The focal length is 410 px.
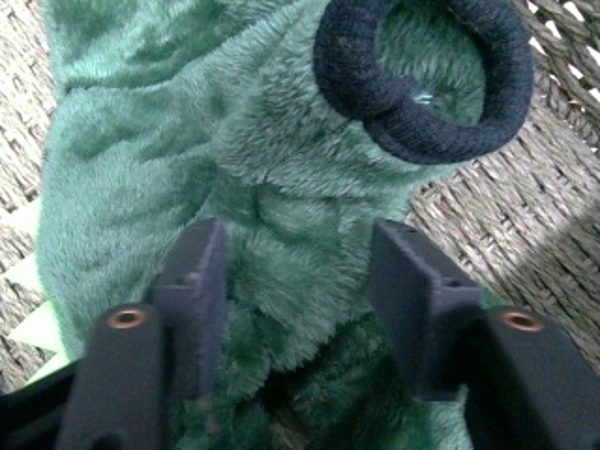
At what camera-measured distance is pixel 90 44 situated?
0.14 m

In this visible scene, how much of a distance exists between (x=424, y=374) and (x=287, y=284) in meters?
0.04

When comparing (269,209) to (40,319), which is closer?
(269,209)

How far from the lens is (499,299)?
164mm

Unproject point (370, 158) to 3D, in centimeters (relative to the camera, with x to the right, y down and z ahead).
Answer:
(1.8, -1.8, 11.0)

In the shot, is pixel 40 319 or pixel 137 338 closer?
pixel 137 338

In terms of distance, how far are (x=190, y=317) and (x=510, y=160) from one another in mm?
146

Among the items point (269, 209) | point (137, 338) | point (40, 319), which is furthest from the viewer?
point (40, 319)

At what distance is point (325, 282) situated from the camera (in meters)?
0.10

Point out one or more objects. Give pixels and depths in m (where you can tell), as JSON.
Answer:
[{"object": "green plush", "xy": [145, 141], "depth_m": 0.123}, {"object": "black knitted ring", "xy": [426, 85]}]

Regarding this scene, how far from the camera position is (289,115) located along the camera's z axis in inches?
4.27

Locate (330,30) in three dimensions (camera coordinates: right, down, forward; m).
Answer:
(0.007, -0.046, 0.097)

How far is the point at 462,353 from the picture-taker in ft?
0.24

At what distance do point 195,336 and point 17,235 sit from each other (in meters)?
0.14

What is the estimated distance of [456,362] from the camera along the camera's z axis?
2.99 inches

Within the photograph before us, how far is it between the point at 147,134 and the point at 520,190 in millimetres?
141

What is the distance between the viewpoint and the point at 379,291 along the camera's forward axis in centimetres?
9.6

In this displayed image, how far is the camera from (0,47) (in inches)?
6.77
